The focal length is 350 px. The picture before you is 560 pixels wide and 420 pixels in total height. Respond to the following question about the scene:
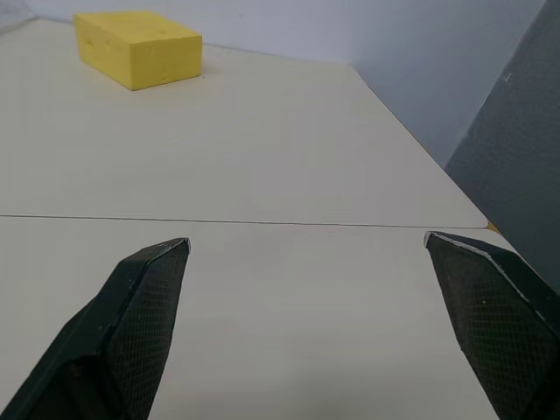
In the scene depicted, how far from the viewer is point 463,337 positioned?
8.3 cm

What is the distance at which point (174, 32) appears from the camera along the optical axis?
0.379 metres

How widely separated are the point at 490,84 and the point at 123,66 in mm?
674

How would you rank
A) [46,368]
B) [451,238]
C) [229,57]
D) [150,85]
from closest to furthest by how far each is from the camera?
[46,368]
[451,238]
[150,85]
[229,57]

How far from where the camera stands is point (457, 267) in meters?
0.085

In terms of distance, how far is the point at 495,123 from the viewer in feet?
2.298

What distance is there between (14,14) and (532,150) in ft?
2.909

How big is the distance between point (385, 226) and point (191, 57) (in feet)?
0.973

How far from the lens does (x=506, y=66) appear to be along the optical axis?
0.654 metres

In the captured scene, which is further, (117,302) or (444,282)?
(444,282)

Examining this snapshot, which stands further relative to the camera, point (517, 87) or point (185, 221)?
point (517, 87)

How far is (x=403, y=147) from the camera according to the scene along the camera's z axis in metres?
0.391

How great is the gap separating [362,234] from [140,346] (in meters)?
0.199

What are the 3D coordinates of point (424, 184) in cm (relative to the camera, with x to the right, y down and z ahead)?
(14.5, -2.4, 33.0)

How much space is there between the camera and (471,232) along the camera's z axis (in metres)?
0.279

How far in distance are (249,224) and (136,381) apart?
6.61 inches

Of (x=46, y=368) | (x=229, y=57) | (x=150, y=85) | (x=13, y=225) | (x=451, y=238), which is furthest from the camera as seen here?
(x=229, y=57)

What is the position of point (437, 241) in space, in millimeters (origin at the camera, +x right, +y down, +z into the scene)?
(46, 9, 96)

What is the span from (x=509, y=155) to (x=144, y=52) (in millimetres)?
697

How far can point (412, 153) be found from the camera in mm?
382

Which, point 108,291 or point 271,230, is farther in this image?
point 271,230

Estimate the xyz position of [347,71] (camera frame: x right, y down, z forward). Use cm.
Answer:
(13.0, -24.3, 60.4)

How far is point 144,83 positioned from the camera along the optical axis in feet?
1.216
